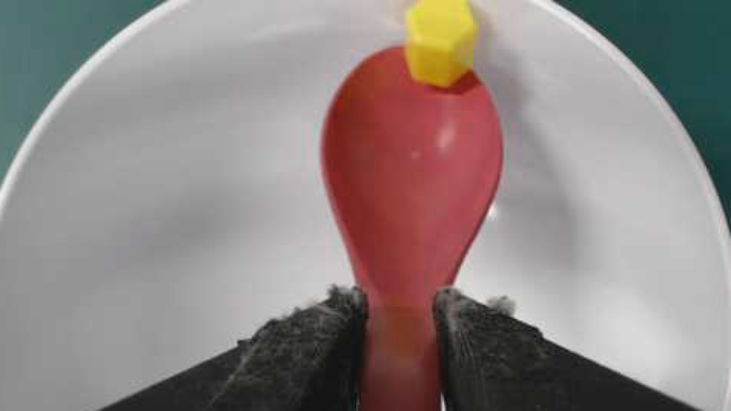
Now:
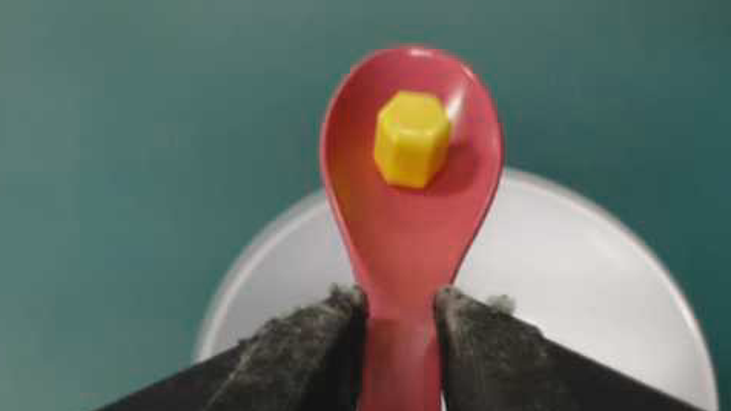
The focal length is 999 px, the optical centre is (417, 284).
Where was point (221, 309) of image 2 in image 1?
[0, 224]
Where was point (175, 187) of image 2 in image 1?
out of view
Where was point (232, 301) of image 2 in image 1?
[15, 209]
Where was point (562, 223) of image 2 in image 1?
[520, 25]
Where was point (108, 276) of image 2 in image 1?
out of view
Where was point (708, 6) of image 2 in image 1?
out of view
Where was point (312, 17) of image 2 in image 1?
out of view
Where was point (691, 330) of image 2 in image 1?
[710, 213]
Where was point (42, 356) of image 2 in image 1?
out of view
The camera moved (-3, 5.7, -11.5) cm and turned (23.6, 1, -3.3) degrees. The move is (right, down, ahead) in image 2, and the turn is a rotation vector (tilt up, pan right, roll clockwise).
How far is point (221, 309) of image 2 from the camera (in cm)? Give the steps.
Match in image 1: (0, 224)
Lens distortion: small
With the camera's turn undone = (0, 224) rotated by (-23.6, -1, 3.3) degrees = (-54, 625)
Shift in y = 625 - 309 = 316 px
Pixels from centre = 625 - 284 = 341 px
Depth = (focal length · move down - pixels from centre · move ahead) / shift = (999 · 5.7 - 341 · (-11.5)) / 316 = (5694.3 - (-3921.5)) / 316 = 9615.8 / 316 = 30.4 cm
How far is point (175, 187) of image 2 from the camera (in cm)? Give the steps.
Match in image 1: out of view, so can't triangulate
Estimated depth ≈ 41.0 cm
